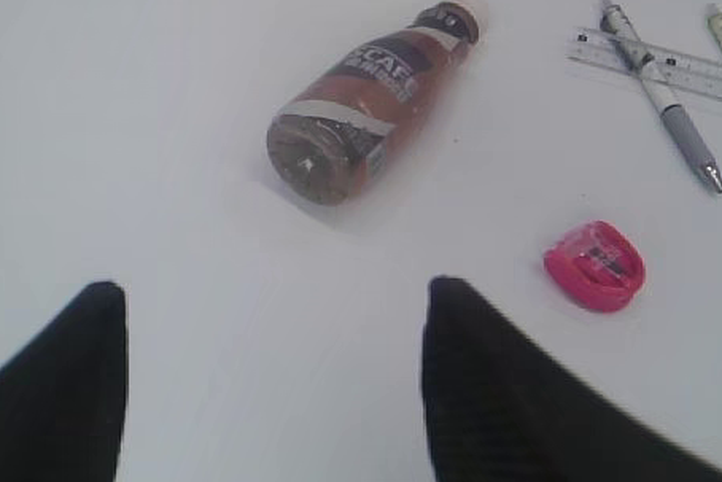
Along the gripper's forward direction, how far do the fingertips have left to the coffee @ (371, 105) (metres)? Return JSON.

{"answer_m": 0.262}

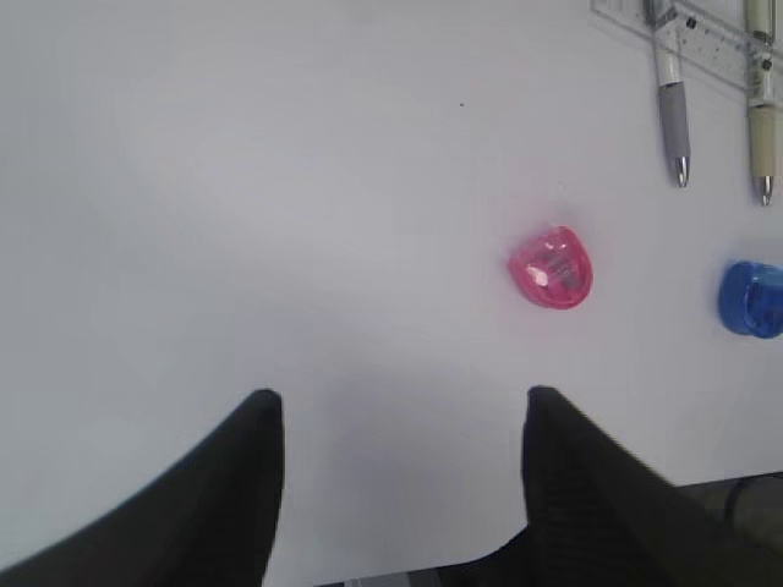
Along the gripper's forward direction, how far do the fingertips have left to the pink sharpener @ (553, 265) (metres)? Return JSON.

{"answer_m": 0.192}

